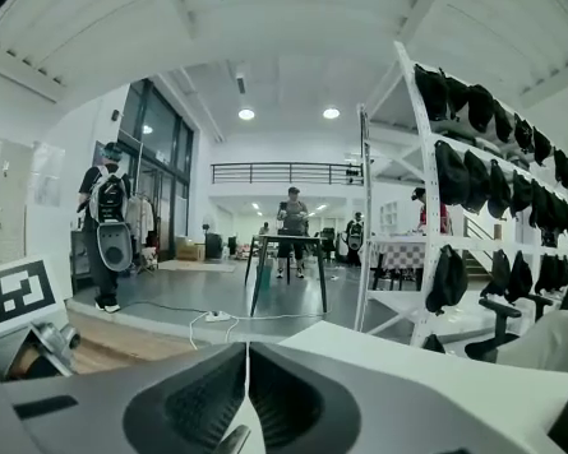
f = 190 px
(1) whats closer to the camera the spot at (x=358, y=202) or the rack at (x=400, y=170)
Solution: the rack at (x=400, y=170)
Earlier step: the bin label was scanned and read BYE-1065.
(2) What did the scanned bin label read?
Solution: BYE-1065
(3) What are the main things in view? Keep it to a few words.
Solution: People, table, shelving, black hanging items, cables, boxes, railing
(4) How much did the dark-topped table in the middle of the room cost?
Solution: Can't tell from the photo
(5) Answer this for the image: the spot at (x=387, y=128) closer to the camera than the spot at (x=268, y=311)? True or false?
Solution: true
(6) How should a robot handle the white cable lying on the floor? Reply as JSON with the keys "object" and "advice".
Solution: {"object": "white cable", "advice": "Grip it gently, do not yank it, and keep it clear of feet and wheels."}
